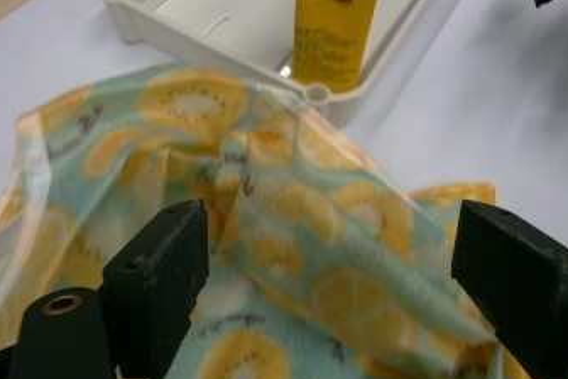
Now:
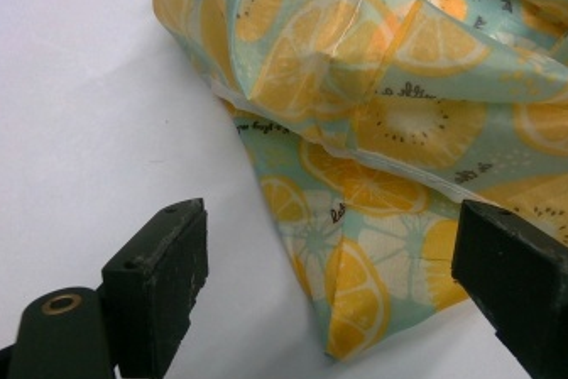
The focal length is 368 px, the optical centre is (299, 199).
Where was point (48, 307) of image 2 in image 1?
on the gripper
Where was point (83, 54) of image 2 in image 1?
out of view
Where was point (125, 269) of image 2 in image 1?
on the gripper
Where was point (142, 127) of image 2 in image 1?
out of view
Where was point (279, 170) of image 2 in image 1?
out of view
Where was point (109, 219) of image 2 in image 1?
out of view
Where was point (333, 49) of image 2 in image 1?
out of view
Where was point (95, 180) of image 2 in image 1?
out of view
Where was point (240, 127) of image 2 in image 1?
out of view
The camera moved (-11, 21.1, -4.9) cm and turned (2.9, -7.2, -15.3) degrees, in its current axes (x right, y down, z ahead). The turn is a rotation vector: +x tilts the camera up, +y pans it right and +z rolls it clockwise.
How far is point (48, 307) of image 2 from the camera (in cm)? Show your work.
Same point in image 1: it moves with the camera, so can't triangulate
Depth: about 6.4 cm
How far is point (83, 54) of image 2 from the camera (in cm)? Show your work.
Same point in image 1: out of view, so can't triangulate
Depth: about 19.2 cm
